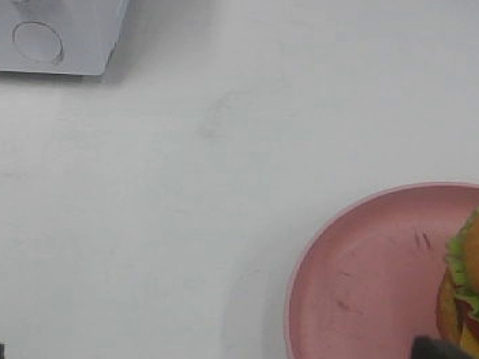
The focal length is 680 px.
the round button @ x=36, y=40 grip opening (m): 0.035
camera proximity the pink plate vs the round button @ x=36, y=40: pink plate
